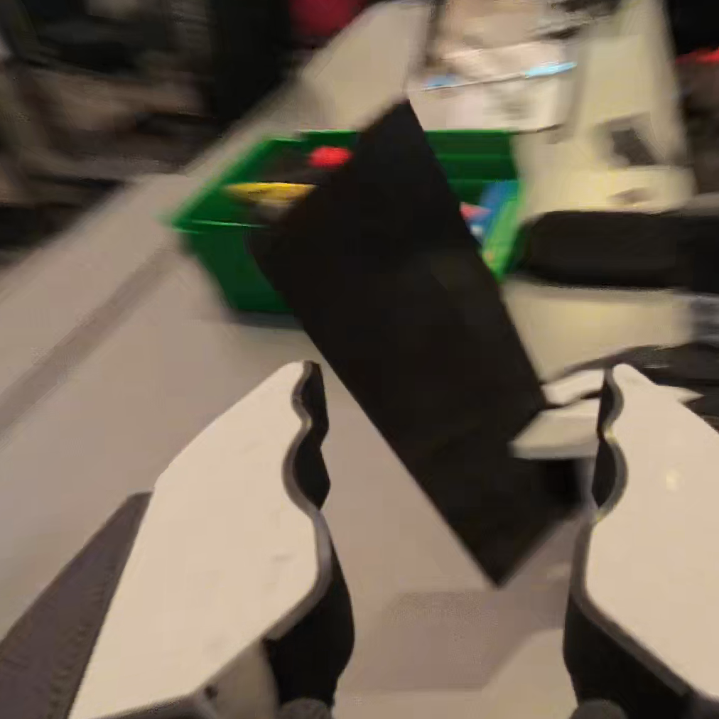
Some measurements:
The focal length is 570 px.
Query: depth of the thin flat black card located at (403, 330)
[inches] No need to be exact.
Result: I'd say 8 inches.
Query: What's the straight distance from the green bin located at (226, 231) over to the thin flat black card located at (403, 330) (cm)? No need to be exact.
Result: Just about 36 centimeters.
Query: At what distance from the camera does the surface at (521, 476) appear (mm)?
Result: About 248 millimeters from the camera.
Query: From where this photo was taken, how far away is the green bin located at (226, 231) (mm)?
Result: I'd say 533 millimeters.
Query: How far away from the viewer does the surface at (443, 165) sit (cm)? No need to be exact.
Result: Looks like 63 centimeters.
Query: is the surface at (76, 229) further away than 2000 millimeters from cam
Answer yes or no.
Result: no
